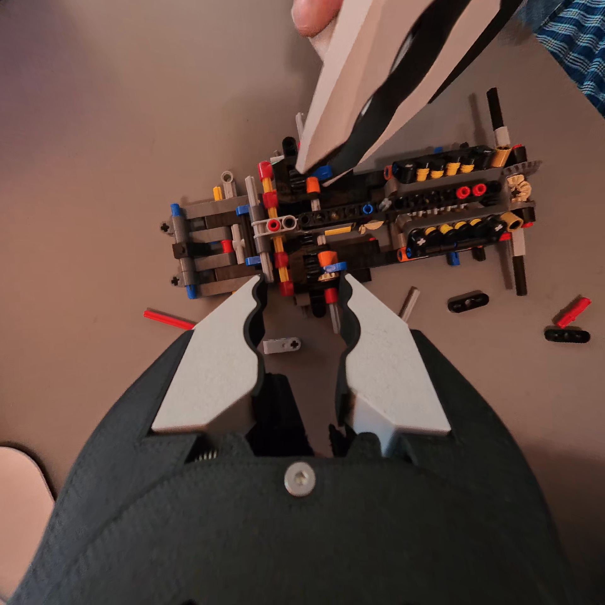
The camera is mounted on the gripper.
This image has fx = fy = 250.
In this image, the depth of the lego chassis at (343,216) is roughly 136mm.
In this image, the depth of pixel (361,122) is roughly 129mm.
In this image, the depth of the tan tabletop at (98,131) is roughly 167mm.
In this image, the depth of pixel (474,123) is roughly 161mm.
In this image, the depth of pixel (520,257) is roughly 149mm.
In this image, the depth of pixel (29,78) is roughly 168mm.
